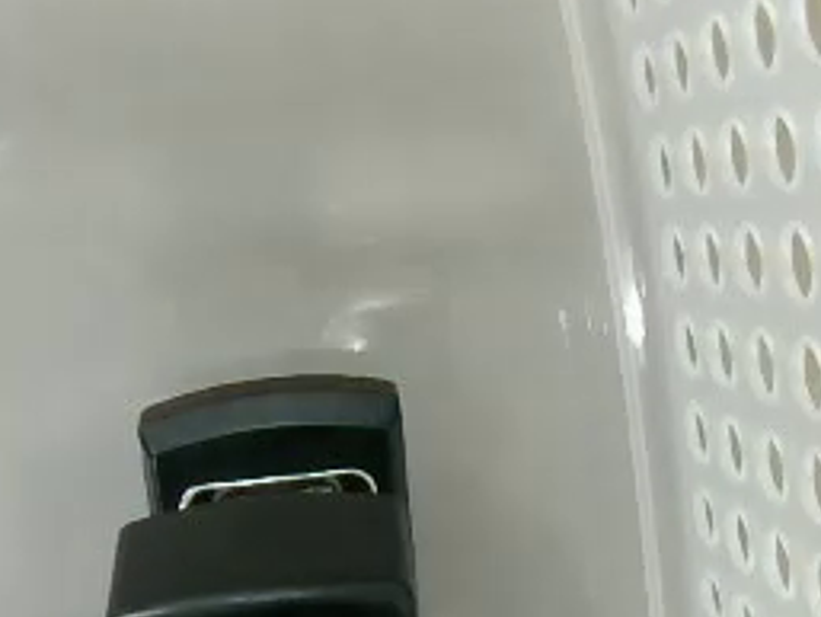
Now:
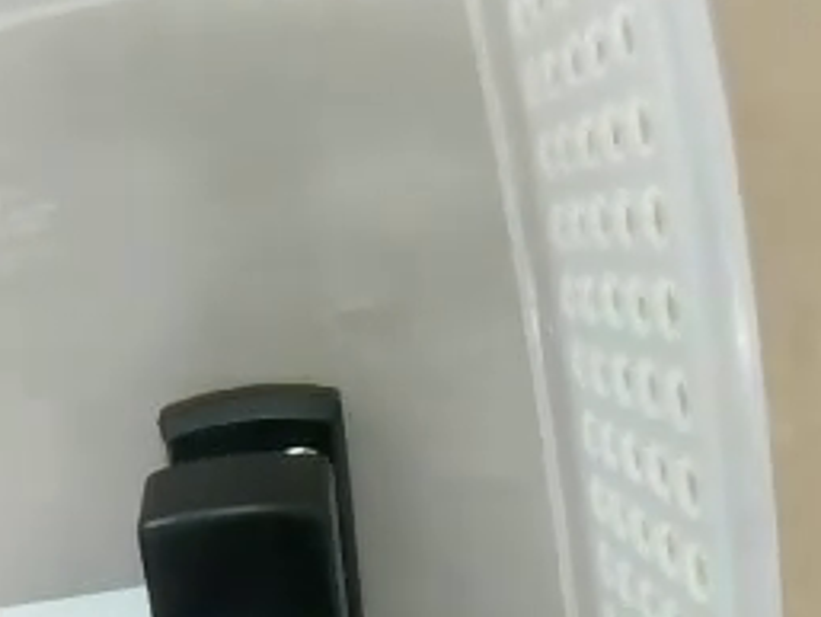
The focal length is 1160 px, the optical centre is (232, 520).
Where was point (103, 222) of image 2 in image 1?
[77, 163]
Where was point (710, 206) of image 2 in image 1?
out of view
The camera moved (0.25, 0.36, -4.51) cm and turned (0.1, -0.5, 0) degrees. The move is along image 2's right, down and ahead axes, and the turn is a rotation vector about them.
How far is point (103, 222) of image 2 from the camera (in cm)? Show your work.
In image 1: (77, 163)
Lens distortion: too large to triangulate
Depth by eye: about 20.0 cm
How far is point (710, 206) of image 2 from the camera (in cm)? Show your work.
In image 1: out of view, so can't triangulate
Depth by eye: about 12.7 cm
